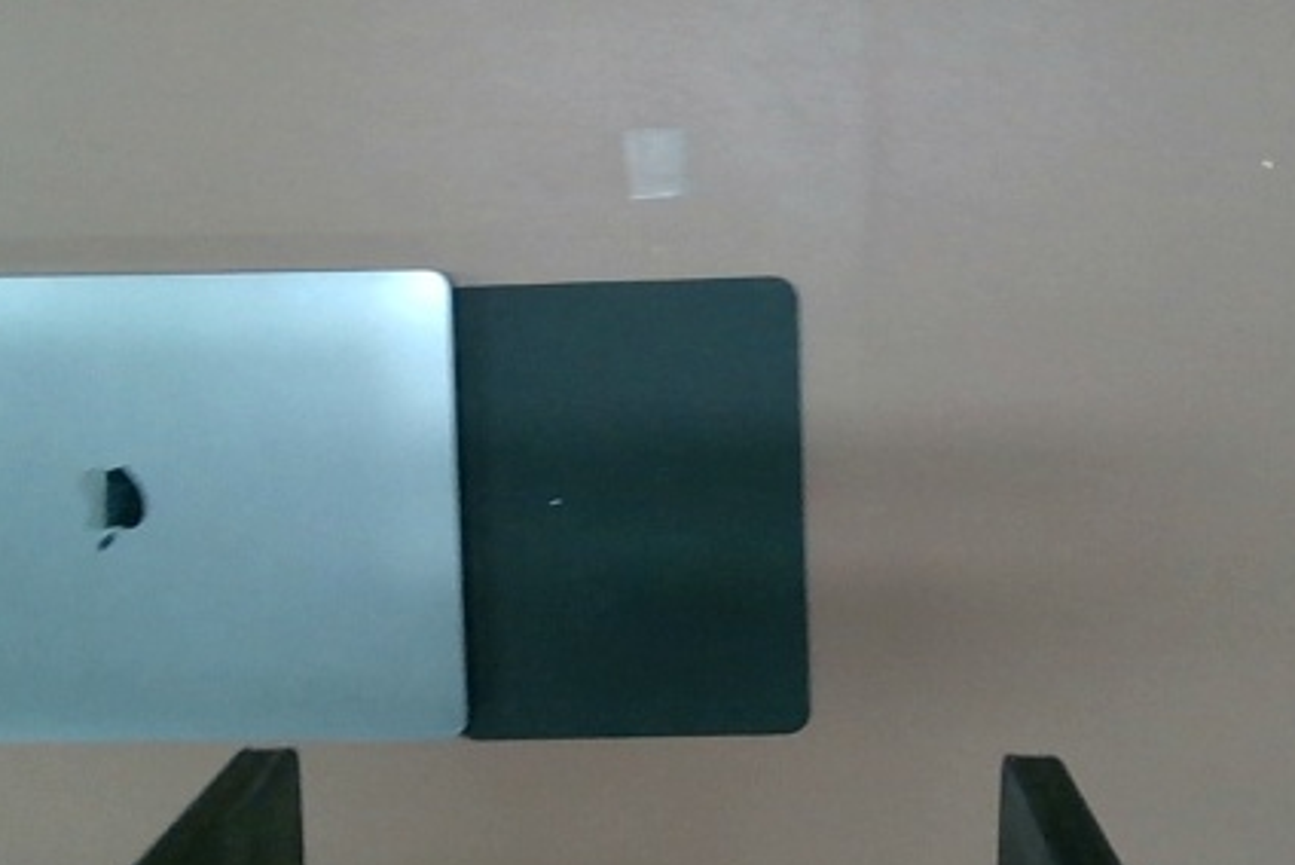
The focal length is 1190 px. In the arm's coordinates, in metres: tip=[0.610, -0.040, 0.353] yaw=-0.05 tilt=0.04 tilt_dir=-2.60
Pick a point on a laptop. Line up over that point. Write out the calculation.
Laptop: at (102, 505)
Spot straight below the gripper: (732, 385)
Gap right in the image ≈ -0.279 m
Gap up in the image ≈ -0.048 m
Image right, in the arm's axes = (cos(yaw), sin(yaw)) = (cos(-0.05), sin(-0.05)) = (0.999, -0.050)
Image up, in the arm's axes = (-sin(yaw), cos(yaw)) = (0.050, 0.999)
Move = gap right × image right + gap up × image up = -0.279 × (0.999, -0.050) + (-0.048) × (0.050, 0.999) = (-0.281, -0.034) m
Goal = tip + move = (0.610, -0.040) + (-0.281, -0.034) = (0.329, -0.074) m
Length of the move = √((-0.281)² + (-0.034)²) = 0.283 m
Lined up to begin with (within 0.02 m)? 0.283 ≥ 0.02, so no
